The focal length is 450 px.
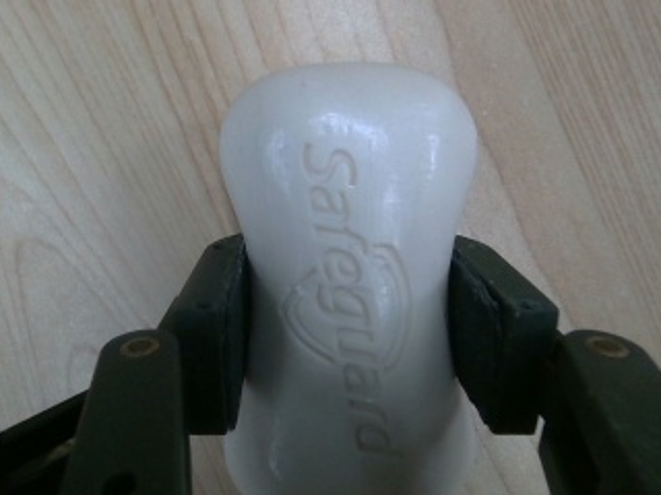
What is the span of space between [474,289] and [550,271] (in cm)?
4.8

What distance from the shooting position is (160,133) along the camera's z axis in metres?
0.106

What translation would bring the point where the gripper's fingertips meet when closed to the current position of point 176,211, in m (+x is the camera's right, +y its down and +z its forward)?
(-0.041, -0.015, -0.006)

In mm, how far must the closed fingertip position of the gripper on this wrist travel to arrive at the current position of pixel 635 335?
73

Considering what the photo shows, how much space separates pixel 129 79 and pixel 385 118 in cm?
7.1

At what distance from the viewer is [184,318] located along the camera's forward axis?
0.212ft

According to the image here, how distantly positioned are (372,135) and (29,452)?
65 mm

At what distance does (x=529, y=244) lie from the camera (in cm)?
11.1

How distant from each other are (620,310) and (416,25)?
8.5cm

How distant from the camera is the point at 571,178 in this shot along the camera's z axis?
0.111m

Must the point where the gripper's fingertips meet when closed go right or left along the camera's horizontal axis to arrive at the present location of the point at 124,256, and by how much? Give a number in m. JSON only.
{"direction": "left", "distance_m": 0.053}

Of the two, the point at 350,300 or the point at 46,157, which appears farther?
the point at 46,157

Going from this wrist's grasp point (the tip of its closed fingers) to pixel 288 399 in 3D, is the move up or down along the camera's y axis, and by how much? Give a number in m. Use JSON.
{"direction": "down", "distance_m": 0.018}

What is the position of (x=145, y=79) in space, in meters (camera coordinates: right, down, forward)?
(-0.045, -0.041, 0.105)

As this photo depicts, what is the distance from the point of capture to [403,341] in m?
0.070

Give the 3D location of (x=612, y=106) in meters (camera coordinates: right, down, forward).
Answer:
(0.068, -0.034, 0.111)

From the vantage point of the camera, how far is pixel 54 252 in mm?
106

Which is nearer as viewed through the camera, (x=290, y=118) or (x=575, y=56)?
(x=290, y=118)

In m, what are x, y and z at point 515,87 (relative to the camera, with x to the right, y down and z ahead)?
(0.044, -0.039, 0.110)

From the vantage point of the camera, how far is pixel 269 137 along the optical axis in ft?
0.223

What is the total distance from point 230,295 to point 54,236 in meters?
0.064

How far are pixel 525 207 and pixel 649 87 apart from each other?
0.041 meters

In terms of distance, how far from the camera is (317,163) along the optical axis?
6.7 centimetres

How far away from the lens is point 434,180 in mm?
71
